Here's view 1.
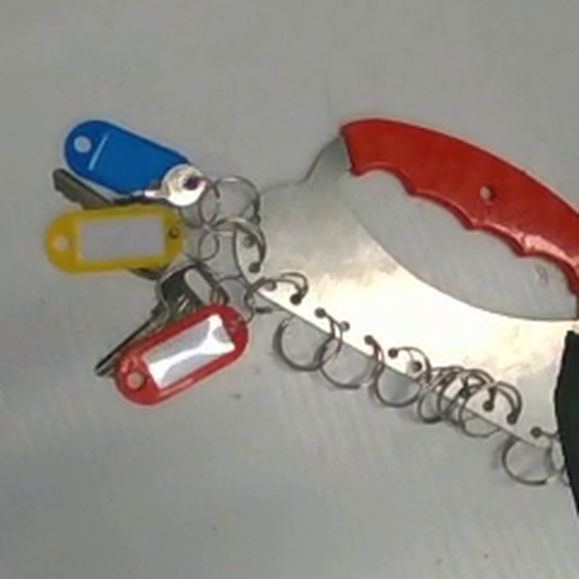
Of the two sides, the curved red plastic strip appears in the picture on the right.
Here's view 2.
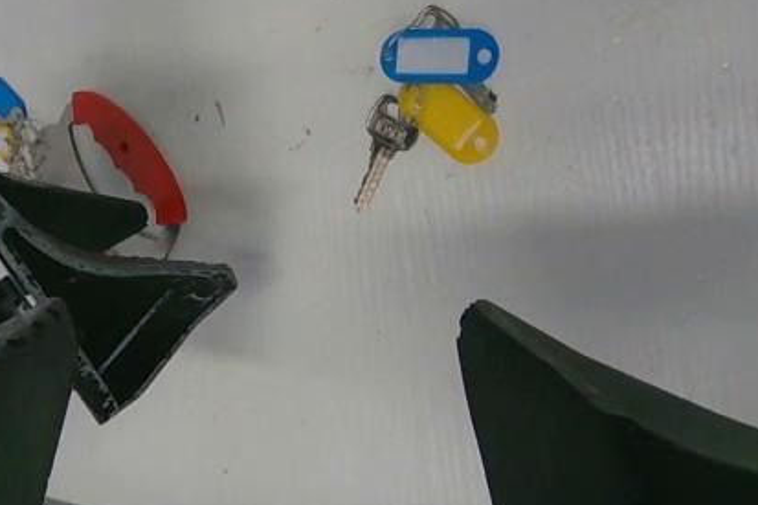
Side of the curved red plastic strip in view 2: left.
